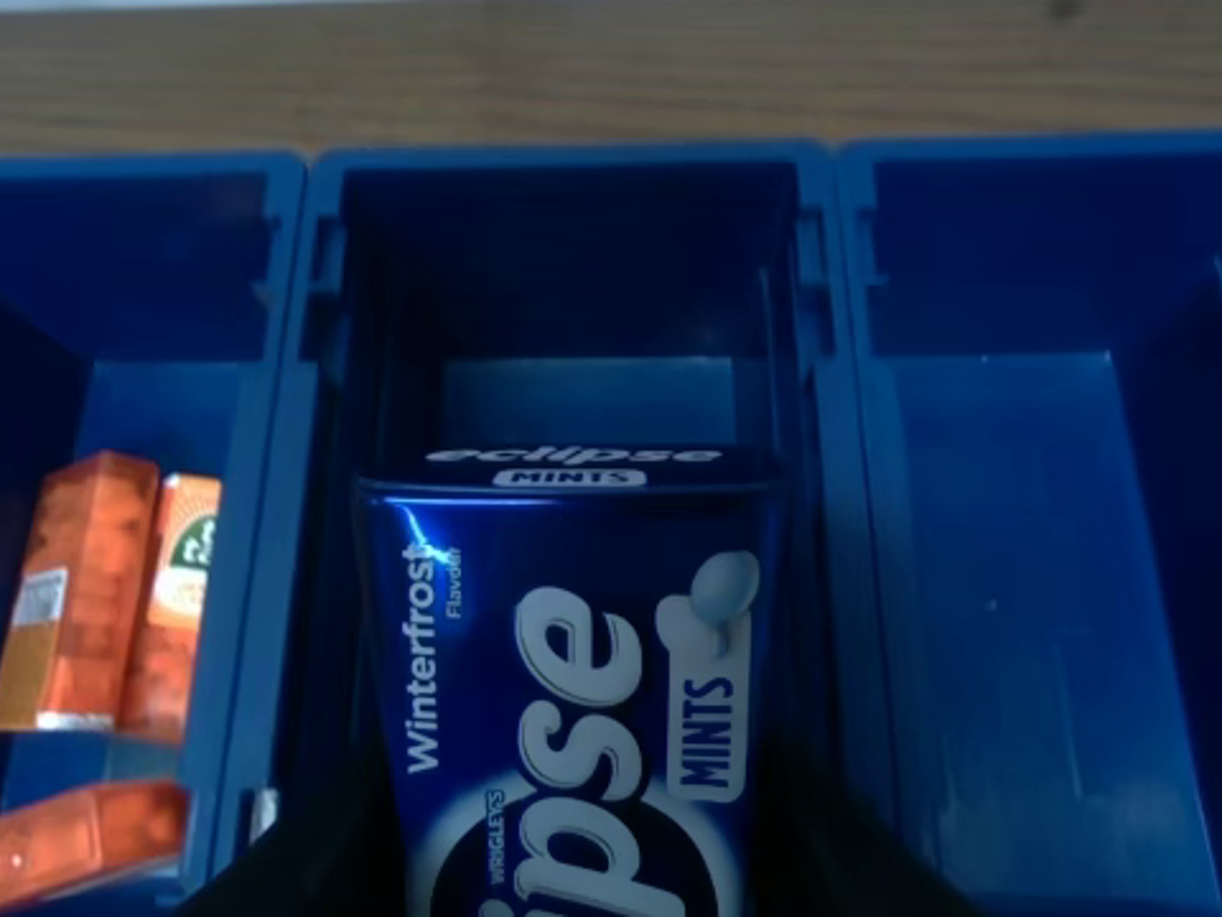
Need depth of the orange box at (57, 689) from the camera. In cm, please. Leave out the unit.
17.7
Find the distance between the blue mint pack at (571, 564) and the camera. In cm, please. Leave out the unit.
6.9
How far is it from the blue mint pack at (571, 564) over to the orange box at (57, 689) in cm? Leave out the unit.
16.2
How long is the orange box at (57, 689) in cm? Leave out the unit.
6.3
